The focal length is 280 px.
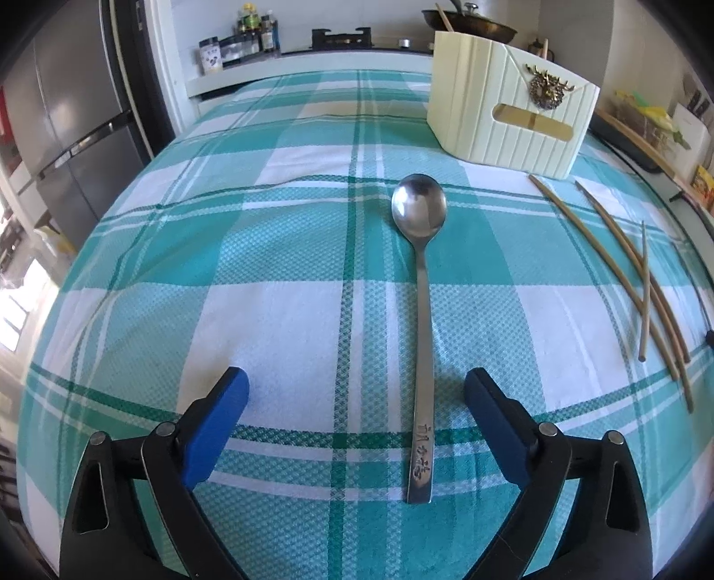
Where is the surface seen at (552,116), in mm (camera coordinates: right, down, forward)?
(181, -164, 162)

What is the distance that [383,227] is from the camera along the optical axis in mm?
166

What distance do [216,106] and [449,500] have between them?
619 mm

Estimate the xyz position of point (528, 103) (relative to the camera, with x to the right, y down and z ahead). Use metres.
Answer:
(0.151, -0.166, 0.159)

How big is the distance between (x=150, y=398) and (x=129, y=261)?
117 mm

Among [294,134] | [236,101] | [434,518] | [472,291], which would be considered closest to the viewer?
[434,518]

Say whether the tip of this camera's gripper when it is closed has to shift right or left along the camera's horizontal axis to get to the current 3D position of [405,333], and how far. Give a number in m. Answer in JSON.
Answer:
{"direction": "right", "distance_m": 0.024}

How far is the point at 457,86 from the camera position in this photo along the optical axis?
0.175 m

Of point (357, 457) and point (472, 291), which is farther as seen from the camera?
point (472, 291)

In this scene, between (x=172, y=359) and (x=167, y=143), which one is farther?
(x=167, y=143)

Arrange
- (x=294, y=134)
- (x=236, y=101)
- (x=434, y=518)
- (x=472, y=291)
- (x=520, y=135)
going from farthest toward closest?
(x=236, y=101), (x=294, y=134), (x=520, y=135), (x=472, y=291), (x=434, y=518)

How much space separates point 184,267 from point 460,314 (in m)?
0.164

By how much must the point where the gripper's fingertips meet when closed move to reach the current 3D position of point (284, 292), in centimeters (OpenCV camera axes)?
(-3.6, -3.7, 0.9)

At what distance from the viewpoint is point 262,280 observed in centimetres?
14.4

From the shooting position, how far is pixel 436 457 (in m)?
0.093

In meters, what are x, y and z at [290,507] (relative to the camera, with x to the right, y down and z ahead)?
(-0.024, 0.081, 0.081)

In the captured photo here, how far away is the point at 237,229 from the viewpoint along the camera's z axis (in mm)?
168

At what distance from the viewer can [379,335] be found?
0.125 m

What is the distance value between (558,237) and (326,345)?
18.7 cm

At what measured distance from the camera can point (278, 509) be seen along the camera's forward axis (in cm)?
8.0

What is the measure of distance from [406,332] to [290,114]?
1.095 feet

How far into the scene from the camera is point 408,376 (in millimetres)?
114

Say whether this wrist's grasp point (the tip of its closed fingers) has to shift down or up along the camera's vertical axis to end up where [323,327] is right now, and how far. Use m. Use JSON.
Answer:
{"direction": "up", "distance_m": 0.020}

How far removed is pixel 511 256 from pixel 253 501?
0.189m

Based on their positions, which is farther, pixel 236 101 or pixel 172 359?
pixel 236 101

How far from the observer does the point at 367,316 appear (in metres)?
0.131

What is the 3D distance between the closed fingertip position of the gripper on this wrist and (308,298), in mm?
41
